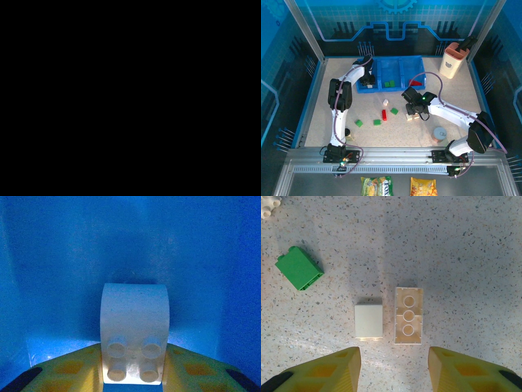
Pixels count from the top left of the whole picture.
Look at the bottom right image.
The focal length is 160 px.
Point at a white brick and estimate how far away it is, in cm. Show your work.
Pixel: (368, 321)
Opposite edges: (368, 304), (368, 337)
Size in pixels = 337 - 304 = 33 px
Physical size ~ 3.8 cm
Depth = focal length * physical size / size in pixels = 160 * 3.8 / 33 = 18.4 cm
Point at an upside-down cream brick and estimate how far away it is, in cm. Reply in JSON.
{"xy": [408, 315], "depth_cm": 17.8}
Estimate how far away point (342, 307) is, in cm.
19.4
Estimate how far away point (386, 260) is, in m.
0.19
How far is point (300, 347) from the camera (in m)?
0.19
